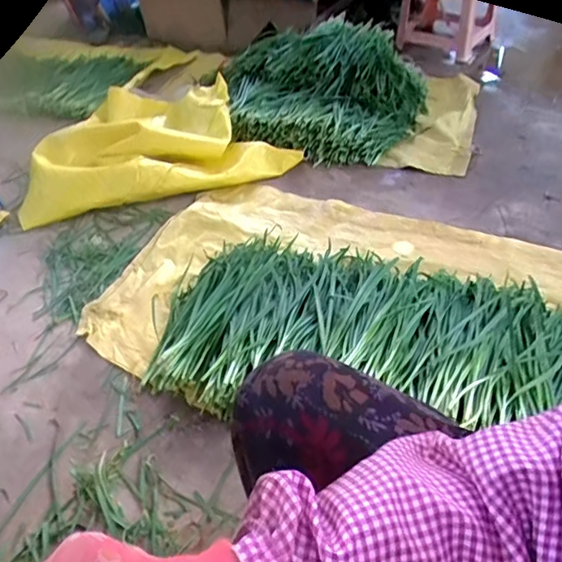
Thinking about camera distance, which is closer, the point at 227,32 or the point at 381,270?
the point at 381,270

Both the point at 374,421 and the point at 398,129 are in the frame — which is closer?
the point at 374,421

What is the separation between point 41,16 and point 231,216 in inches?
58.38

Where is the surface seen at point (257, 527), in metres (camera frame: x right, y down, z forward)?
(-0.012, 0.126, 0.268)

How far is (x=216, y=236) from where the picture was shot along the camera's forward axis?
1.094 m

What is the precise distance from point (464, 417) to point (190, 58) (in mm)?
1517

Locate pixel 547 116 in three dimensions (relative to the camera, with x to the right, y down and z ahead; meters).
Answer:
(0.698, -0.430, 1.370)

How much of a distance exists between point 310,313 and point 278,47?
0.917m

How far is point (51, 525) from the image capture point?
0.700 metres

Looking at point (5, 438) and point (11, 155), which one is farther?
point (11, 155)

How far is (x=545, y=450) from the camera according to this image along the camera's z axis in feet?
0.996

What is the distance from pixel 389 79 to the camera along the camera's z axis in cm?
137.4

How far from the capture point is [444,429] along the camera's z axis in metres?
0.404

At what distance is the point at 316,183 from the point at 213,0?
34.78 inches

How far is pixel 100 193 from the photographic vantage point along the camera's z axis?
3.821ft

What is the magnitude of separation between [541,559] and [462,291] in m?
0.643

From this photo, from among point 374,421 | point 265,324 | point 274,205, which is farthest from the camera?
point 274,205

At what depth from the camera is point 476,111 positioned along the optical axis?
1364 mm

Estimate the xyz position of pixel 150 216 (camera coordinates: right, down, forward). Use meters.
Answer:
(-0.296, -0.147, 1.189)

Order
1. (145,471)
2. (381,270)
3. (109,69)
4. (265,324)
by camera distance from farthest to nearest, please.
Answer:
(109,69)
(381,270)
(265,324)
(145,471)

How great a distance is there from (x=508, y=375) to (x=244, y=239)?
1.908 feet

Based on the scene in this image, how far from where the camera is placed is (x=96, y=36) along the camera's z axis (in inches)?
77.80

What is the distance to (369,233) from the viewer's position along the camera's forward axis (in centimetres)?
112.1
